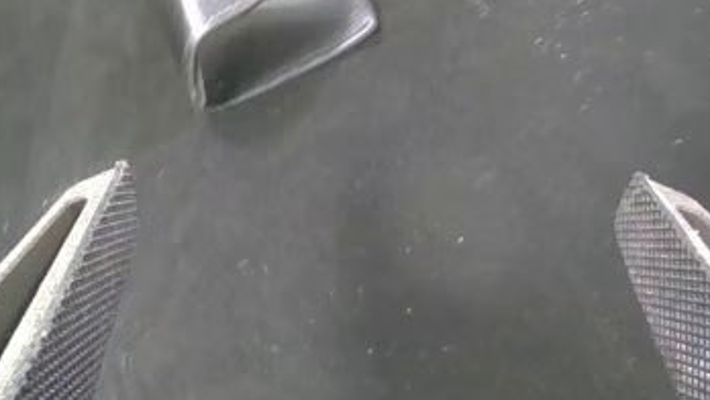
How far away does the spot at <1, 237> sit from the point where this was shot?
Around 20.7 cm.
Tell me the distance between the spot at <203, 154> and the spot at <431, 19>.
I get 9.8 cm.
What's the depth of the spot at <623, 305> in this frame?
I'd say 21.1 cm.
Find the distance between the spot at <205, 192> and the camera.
Close to 21.8 cm.
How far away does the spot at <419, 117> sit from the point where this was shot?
About 23.3 cm from the camera.
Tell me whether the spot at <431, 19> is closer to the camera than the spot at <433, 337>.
nope
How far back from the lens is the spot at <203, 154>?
Around 22.4 cm.
